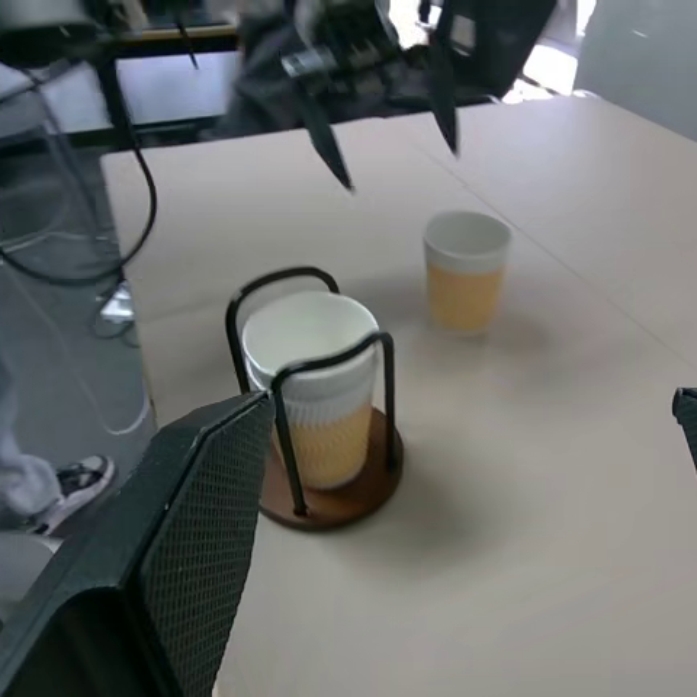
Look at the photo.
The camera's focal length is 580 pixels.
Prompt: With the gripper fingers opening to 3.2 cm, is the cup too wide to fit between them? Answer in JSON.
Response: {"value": true}

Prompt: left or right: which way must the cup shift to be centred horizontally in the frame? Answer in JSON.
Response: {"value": "left"}

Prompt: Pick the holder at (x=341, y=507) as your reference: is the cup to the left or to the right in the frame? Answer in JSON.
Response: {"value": "right"}

